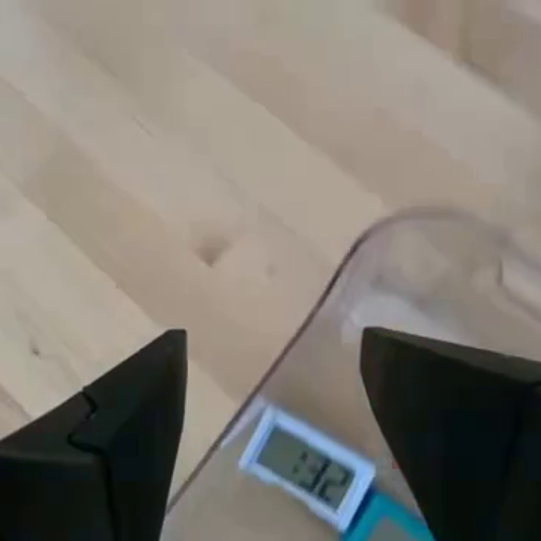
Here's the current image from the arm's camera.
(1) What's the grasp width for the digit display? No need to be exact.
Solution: about 4cm
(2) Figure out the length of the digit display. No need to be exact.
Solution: about 6cm
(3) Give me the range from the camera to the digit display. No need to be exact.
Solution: about 25cm
